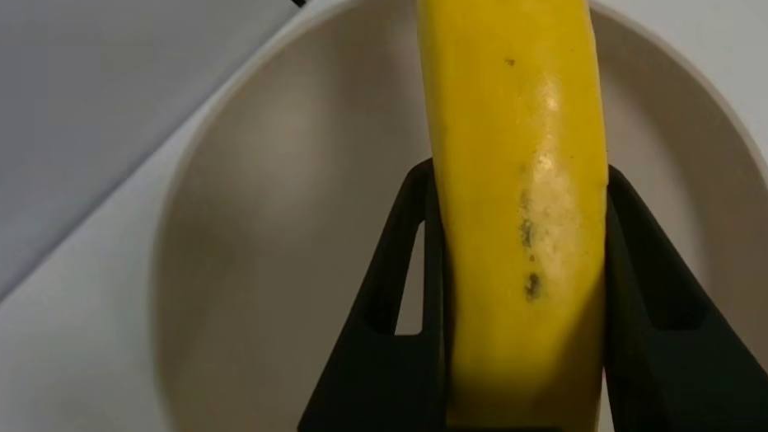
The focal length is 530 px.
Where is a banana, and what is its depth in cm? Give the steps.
Pixel: (504, 16)
Edges: (437, 183), (606, 170)
Apparent size = √((606 − 437)² + (183 − 170)²) = 169 px
Actual size ≈ 2.9 cm
Depth = focal length × actual size ÷ apparent size = 530 × 2.9 ÷ 169 = 9.1 cm
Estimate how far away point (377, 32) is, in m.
0.207
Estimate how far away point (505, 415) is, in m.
0.085
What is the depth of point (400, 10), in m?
0.203
